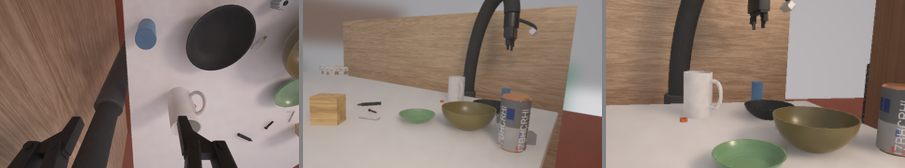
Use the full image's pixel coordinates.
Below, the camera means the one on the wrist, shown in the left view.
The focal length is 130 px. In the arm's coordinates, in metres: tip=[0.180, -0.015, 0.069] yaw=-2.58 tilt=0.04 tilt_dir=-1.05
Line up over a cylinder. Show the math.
Cylinder: pixel (145, 35)
Where the gripper would land: (142, 41)
Gap right in the image ≈ 0.007 m
Gap up in the image ≈ 0.011 m
Image right, in the arm's axes = (cos(yaw), sin(yaw)) = (cos(-2.58), sin(-2.58)) = (-0.846, -0.533)
Image up, in the arm's axes = (-sin(yaw), cos(yaw)) = (0.533, -0.846)
Move = gap right × image right + gap up × image up = 0.007 × (-0.846, -0.533) + 0.011 × (0.533, -0.846) = (0.000, -0.013) m
New position = tip + move = (0.180, -0.015) + (0.000, -0.013) = (0.180, -0.028) m
Distance to move = √(0.000² + (-0.013)²) = 0.013 m
Lined up before moving (within 0.02 m)? 0.013 < 0.02, so yes
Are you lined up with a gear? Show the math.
Gear: pixel (280, 4)
Where the gripper would land: (142, 41)
Gap right in the image ≈ 0.249 m
Gap up in the image ≈ 0.042 m
Image right, in the arm's axes = (cos(yaw), sin(yaw)) = (cos(-2.58), sin(-2.58)) = (-0.846, -0.533)
Image up, in the arm's axes = (-sin(yaw), cos(yaw)) = (0.533, -0.846)
Move = gap right × image right + gap up × image up = 0.249 × (-0.846, -0.533) + 0.042 × (0.533, -0.846) = (-0.188, -0.168) m
New position = tip + move = (0.180, -0.015) + (-0.188, -0.168) = (-0.008, -0.183) m
Distance to move = √((-0.188)² + (-0.168)²) = 0.252 m
Lined up (within 0.02 m)? 0.252 ≥ 0.02, so no
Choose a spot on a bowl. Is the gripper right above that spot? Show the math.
Bowl: pixel (221, 37)
Where the gripper would land: (142, 41)
Gap right in the image ≈ 0.170 m
Gap up in the image ≈ -0.022 m (measured in the arm's xy plane; from this camera angle, the point appears above the landing spot)
Image right, in the arm's axes = (cos(yaw), sin(yaw)) = (cos(-2.58), sin(-2.58)) = (-0.846, -0.533)
Image up, in the arm's axes = (-sin(yaw), cos(yaw)) = (0.533, -0.846)
Move = gap right × image right + gap up × image up = 0.170 × (-0.846, -0.533) + (-0.022) × (0.533, -0.846) = (-0.156, -0.072) m
New position = tip + move = (0.180, -0.015) + (-0.156, -0.072) = (0.024, -0.087) m
Distance to move = √((-0.156)² + (-0.072)²) = 0.172 m
Lined up (within 0.02 m)? 0.172 ≥ 0.02, so no
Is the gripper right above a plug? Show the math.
Plug: pixel (259, 42)
Where the gripper would land: (142, 41)
Gap right in the image ≈ 0.255 m
Gap up in the image ≈ -0.035 m
Image right, in the arm's axes = (cos(yaw), sin(yaw)) = (cos(-2.58), sin(-2.58)) = (-0.846, -0.533)
Image up, in the arm's axes = (-sin(yaw), cos(yaw)) = (0.533, -0.846)
Move = gap right × image right + gap up × image up = 0.255 × (-0.846, -0.533) + (-0.035) × (0.533, -0.846) = (-0.234, -0.106) m
New position = tip + move = (0.180, -0.015) + (-0.234, -0.106) = (-0.054, -0.121) m
Distance to move = √((-0.234)² + (-0.106)²) = 0.257 m
Lined up (within 0.02 m)? 0.257 ≥ 0.02, so no
